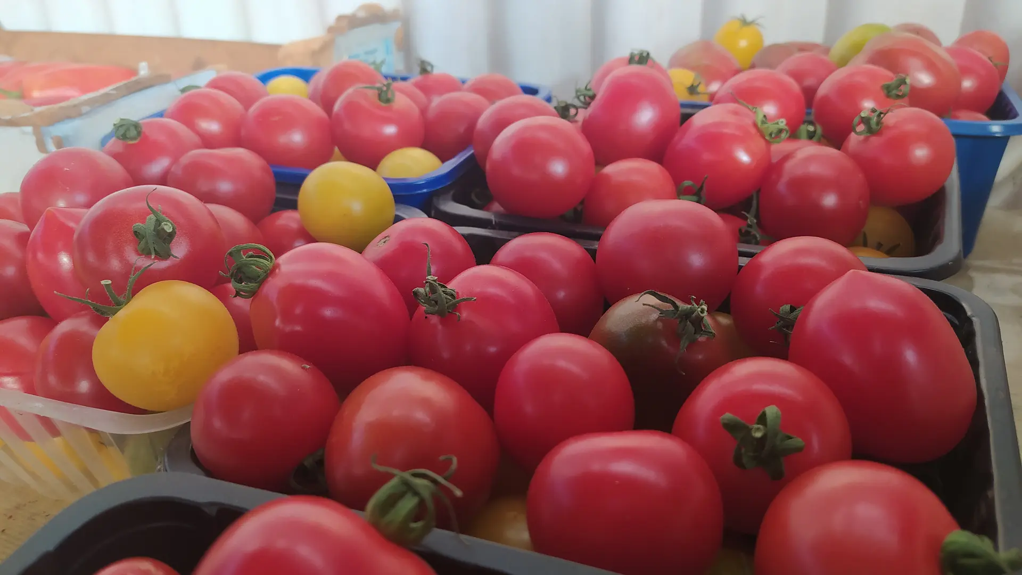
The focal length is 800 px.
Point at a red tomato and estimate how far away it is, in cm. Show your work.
Location: (888, 366)
Opposite edges: (827, 287), (949, 448)
Size in pixels = sqrt((949 - 827)^2 + (448 - 287)^2) = 202 px
Real size: about 6.8 cm
Distance from the camera = focal length * real size / size in pixels = 800 * 6.8 / 202 = 26.9 cm
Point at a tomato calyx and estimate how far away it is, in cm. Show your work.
Location: (410, 502)
Opposite edges: (375, 527), (457, 468)
Size in pixels = sqrt((457 - 375)^2 + (527 - 468)^2) = 101 px
Real size: about 2.7 cm
Distance from the camera = focal length * real size / size in pixels = 800 * 2.7 / 101 = 21.4 cm
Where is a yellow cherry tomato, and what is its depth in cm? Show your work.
Location: (164, 345)
Opposite edges: (102, 383), (226, 308)
Size in pixels = sqrt((226 - 102)^2 + (383 - 308)^2) = 145 px
Real size: about 5.5 cm
Distance from the camera = focal length * real size / size in pixels = 800 * 5.5 / 145 = 30.3 cm
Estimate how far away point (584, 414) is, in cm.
27.1
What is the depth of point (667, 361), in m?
0.310
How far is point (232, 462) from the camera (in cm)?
26.5
